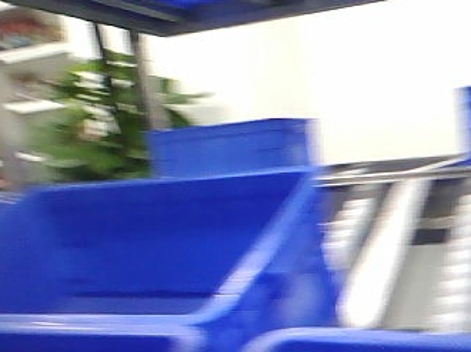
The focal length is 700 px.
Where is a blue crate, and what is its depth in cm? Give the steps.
Pixel: (261, 144)
Endpoints: (151, 156), (307, 140)
Span in pixels = √((307 − 151)² + (156 − 140)²) = 157 px
Actual span ≈ 47.0 cm
Distance = focal length × actual span / span in pixels = 700 × 47.0 / 157 = 209.6 cm
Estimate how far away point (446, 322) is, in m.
0.736
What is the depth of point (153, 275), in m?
0.915
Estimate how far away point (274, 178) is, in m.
0.791
